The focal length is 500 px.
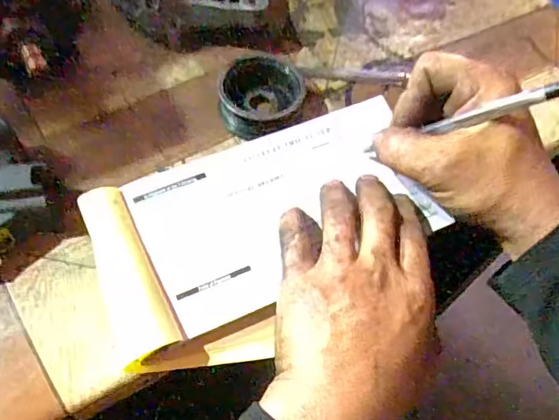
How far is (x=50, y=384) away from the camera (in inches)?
11.06

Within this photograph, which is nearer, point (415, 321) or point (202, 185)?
point (415, 321)

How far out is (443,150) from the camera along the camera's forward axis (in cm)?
30.2

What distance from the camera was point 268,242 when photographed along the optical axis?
0.329m

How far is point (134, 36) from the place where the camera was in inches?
16.71

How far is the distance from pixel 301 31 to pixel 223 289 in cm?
24.3

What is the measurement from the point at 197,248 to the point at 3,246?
0.387 feet

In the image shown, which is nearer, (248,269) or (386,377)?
(386,377)

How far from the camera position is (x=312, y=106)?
1.316ft

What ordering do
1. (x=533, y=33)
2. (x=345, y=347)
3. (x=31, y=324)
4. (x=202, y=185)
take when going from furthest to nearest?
(x=533, y=33)
(x=202, y=185)
(x=31, y=324)
(x=345, y=347)

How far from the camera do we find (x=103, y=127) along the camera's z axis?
376mm

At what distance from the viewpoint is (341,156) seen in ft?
1.185

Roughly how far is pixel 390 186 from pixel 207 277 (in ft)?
0.473

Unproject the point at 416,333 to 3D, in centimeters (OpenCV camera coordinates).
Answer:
(7.5, 6.9, 27.4)

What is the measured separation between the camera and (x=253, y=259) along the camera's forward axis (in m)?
0.323

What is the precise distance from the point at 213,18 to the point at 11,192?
8.05 inches

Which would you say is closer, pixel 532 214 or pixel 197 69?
pixel 532 214

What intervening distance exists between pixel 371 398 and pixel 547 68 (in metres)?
0.345

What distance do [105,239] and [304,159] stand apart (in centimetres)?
14.5

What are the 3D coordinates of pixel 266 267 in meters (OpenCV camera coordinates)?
(-0.009, 0.038, 0.322)

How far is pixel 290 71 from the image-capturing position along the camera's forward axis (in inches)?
15.20

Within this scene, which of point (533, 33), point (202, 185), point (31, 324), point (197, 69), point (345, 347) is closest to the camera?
point (345, 347)

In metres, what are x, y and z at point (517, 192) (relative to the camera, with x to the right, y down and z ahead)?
(0.138, -0.008, 0.302)
